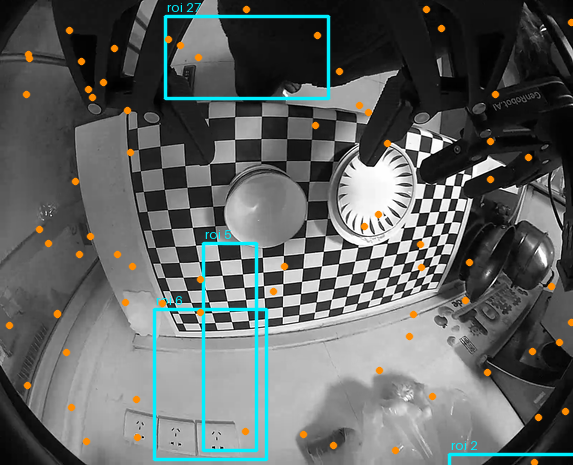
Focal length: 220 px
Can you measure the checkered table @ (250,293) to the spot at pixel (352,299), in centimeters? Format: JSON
{"estimate_cm": 27.7}
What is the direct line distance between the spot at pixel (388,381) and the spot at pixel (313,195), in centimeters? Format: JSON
{"estimate_cm": 50.2}
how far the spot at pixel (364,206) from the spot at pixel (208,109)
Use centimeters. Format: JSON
{"estimate_cm": 33.2}
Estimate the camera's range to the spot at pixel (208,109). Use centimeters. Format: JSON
{"estimate_cm": 30.6}
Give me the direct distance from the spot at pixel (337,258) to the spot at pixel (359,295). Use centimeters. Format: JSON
{"estimate_cm": 16.2}
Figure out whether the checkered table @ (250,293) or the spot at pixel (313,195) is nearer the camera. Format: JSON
{"estimate": "spot at pixel (313,195)"}
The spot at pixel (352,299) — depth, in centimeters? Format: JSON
{"estimate_cm": 55.9}
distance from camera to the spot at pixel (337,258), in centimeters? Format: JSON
{"estimate_cm": 48.5}
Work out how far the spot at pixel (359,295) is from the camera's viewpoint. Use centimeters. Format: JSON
{"estimate_cm": 55.8}
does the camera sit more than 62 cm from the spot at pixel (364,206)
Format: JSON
{"estimate": false}
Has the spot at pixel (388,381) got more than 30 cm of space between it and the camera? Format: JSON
{"estimate": true}
